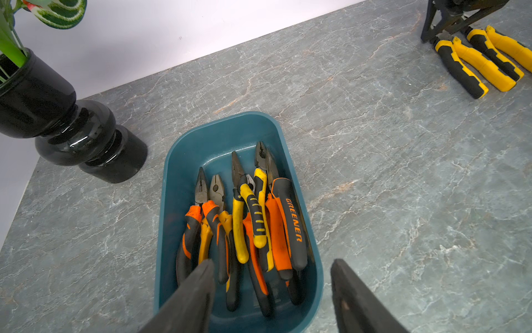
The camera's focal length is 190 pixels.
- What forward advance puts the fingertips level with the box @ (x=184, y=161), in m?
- 0.191 meters
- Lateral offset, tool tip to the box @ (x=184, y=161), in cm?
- 12.6 centimeters left
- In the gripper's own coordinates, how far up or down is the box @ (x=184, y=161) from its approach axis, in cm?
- 3.5 centimeters down
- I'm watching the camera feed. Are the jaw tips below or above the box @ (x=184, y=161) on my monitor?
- below
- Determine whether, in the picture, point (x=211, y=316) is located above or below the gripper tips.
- below
